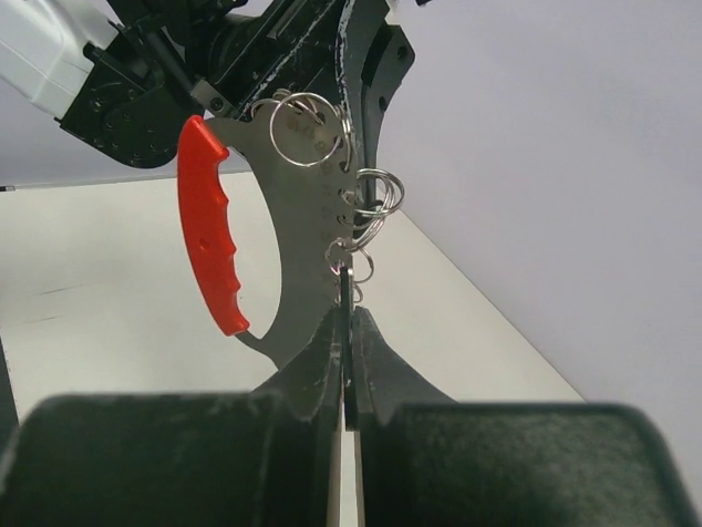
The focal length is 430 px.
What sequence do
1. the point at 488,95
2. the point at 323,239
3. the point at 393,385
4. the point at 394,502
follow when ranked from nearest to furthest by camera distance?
1. the point at 394,502
2. the point at 393,385
3. the point at 323,239
4. the point at 488,95

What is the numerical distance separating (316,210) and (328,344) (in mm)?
79

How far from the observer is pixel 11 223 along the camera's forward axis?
1.916 ft

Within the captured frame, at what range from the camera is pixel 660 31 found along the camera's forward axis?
540 millimetres

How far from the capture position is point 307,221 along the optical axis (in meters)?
0.18

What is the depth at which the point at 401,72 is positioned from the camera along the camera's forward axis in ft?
0.75

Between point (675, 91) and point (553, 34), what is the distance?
190 millimetres

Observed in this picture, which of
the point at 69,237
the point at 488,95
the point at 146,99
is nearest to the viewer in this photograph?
the point at 146,99

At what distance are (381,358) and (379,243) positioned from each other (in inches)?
29.10

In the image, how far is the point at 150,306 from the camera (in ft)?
1.84

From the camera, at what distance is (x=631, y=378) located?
647mm

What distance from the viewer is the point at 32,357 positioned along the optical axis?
0.46m

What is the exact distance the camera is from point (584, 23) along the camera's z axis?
1.974 ft

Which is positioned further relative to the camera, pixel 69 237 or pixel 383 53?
pixel 69 237

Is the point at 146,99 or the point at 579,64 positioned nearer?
the point at 146,99

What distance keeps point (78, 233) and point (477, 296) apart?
668 mm

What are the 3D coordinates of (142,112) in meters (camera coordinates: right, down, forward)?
(-0.128, -0.093, 0.265)

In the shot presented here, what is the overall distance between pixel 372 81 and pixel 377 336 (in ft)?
0.47

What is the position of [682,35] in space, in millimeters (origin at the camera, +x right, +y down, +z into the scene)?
(405, -278, 525)

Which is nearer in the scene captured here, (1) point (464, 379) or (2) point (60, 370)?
(2) point (60, 370)

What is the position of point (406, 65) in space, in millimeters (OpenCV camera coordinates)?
(30, -105, 230)

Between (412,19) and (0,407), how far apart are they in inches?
33.83

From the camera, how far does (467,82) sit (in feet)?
2.49
